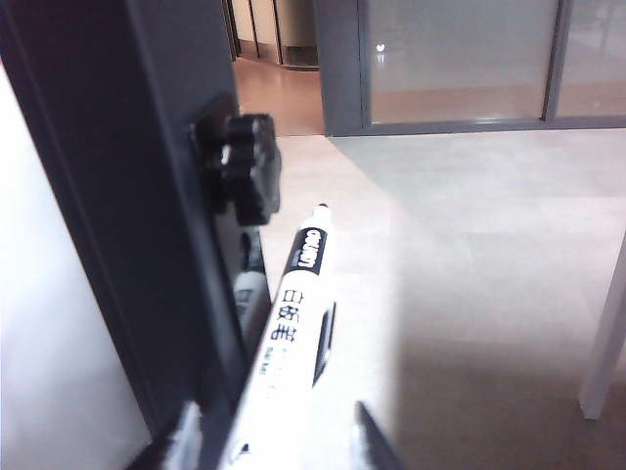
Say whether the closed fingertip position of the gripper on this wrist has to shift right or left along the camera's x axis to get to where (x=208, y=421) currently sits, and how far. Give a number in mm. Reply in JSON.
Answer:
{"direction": "left", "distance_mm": 19}

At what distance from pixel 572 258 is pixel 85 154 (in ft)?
5.751

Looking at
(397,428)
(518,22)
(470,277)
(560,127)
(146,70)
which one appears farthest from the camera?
(560,127)

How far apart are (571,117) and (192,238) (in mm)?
2956

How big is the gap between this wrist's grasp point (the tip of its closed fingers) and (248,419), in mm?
7

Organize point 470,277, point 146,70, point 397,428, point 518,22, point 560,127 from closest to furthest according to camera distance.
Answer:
point 146,70, point 397,428, point 470,277, point 518,22, point 560,127

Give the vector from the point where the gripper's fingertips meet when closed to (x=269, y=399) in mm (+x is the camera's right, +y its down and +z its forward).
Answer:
(-2, -2, 0)

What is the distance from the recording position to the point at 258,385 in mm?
98

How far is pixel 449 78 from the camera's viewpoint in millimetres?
2579

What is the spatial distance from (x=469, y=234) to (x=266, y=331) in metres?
1.746

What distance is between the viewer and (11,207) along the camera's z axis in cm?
10.7

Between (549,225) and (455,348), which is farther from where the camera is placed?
(549,225)

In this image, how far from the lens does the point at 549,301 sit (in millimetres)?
1384

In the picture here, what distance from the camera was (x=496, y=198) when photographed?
1990 mm

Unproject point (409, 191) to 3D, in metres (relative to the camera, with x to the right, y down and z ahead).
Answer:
(0.433, -0.202, 2.124)

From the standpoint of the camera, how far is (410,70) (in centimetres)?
259.4

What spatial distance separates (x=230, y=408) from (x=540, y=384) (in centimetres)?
122.6

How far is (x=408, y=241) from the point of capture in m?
1.745

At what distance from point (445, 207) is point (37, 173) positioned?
1.960 metres

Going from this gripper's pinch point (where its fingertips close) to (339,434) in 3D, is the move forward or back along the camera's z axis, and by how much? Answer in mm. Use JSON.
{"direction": "forward", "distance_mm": 973}

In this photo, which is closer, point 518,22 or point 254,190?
point 254,190

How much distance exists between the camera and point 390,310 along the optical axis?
4.602 feet

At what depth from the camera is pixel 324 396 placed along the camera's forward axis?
116.1cm

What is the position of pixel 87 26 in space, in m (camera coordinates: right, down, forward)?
(-0.036, -0.032, 0.069)

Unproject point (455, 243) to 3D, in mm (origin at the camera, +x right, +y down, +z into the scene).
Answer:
(523, 37, 1703)

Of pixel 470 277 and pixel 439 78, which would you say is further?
pixel 439 78

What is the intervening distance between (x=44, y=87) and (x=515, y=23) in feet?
9.077
